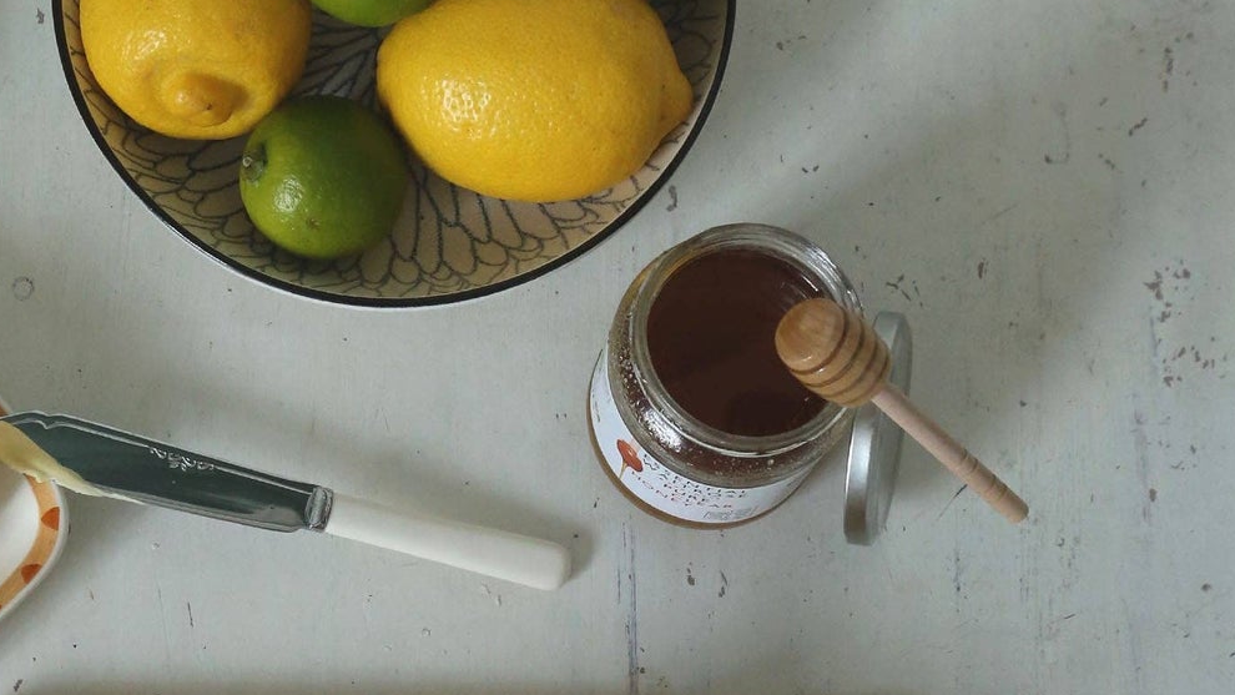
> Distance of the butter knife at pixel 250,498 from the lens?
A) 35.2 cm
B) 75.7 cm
B) 75.7 cm
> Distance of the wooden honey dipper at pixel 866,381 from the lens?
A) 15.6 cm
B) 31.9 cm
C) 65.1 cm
C) 65.1 cm
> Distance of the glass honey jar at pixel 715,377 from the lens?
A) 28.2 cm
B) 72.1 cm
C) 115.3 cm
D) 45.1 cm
B) 72.1 cm
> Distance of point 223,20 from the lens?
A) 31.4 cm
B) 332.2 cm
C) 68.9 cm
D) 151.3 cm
C) 68.9 cm
